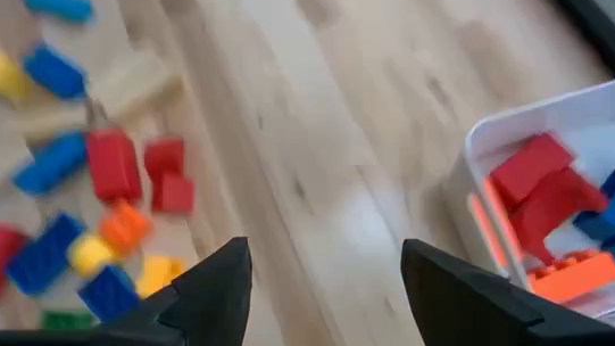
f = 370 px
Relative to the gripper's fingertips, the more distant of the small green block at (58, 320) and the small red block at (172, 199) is the small green block.
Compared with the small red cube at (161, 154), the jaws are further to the right in the image.
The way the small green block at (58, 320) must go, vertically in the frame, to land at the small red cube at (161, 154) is up.
